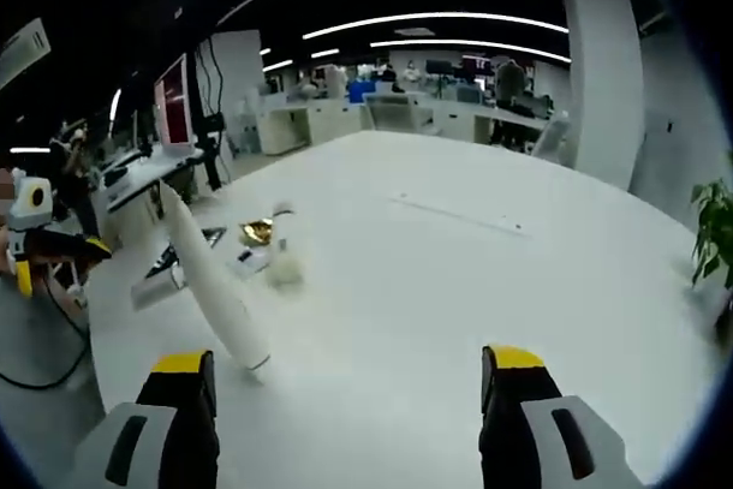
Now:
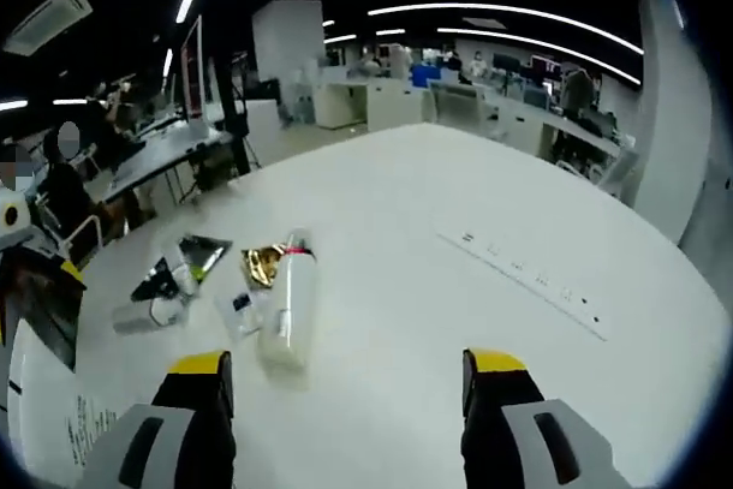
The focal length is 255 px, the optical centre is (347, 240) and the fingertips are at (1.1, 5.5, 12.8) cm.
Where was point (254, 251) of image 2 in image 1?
[248, 225]
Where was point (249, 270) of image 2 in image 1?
[247, 237]
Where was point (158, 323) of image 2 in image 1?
[176, 286]
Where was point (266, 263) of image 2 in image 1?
[259, 230]
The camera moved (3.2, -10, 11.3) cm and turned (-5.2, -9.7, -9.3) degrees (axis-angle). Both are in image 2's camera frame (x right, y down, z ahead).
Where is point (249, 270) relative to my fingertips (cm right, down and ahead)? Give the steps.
In image 1: (247, 237)
Lens distortion: small
With the camera's turn undone = (247, 237) rotated by (5.2, 9.7, 9.3) degrees = (297, 202)
Parallax in y = 202 - 270 = -68 px
Pixels from centre = 202 - 240 = -38 px
Depth = (focal length * move down - pixels from centre * move ahead) / parallax = (255 * (-10) - (-38) * 11.3) / (-68) = (-2550 - (-429.4)) / (-68) = -2120.6 / (-68) = 31.2 cm
Right of the camera: about -12.7 cm
Down from the camera: about 3.9 cm
Offset = (right, down, depth) - fingertips = (-12.7, 3.9, 31.2) - (1.1, 5.5, 12.8) = (-13.8, -1.6, 18.4) cm
Is that point where the fingertips would close? no
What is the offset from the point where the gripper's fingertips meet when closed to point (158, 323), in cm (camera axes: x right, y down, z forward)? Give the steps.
In image 1: (176, 286)
Lens distortion: too large to triangulate
Depth: about 23.6 cm
Right of the camera: about -23.2 cm
Down from the camera: about 10.2 cm
Offset = (right, down, depth) - fingertips = (-23.2, 10.2, 23.6) - (1.1, 5.5, 12.8) = (-24.3, 4.7, 10.8) cm
Is that point where the fingertips would close? no
